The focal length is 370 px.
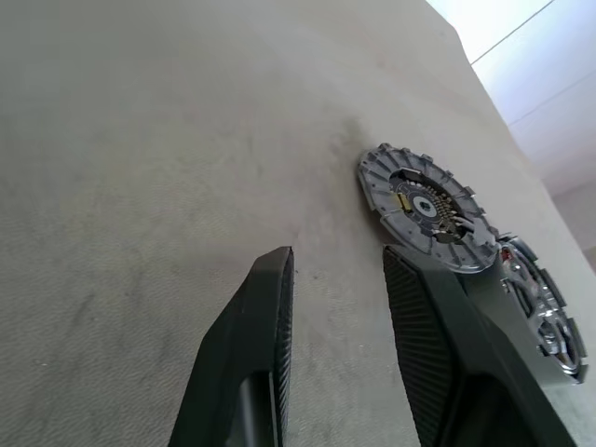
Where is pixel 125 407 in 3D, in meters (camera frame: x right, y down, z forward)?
(-0.038, 0.040, 0.081)

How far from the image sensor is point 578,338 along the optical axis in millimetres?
205

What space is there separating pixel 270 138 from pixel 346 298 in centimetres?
7.7

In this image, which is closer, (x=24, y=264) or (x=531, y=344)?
(x=24, y=264)

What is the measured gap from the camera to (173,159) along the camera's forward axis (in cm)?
12.4

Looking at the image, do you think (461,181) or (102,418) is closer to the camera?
(102,418)

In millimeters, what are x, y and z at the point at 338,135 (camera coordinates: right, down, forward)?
(22, -52, 204)

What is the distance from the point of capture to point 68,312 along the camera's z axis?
82 millimetres

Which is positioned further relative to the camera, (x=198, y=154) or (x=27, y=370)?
(x=198, y=154)

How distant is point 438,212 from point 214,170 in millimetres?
129

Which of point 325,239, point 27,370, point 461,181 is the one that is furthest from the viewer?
point 461,181

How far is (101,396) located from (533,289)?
21.4 centimetres

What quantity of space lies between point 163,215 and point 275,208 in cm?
4.6

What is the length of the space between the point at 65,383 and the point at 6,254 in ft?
0.102

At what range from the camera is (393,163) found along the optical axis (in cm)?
20.8

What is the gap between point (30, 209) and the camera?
87 millimetres

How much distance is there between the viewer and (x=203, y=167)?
13.1cm

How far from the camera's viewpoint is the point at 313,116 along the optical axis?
196 mm

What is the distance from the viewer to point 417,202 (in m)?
0.199

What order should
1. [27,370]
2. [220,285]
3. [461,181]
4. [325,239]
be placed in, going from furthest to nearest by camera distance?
[461,181] → [325,239] → [220,285] → [27,370]

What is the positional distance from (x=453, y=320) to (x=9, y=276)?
9.2cm

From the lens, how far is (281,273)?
10.5 centimetres

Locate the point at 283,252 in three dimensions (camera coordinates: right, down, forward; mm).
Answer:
(-5, 8, 123)
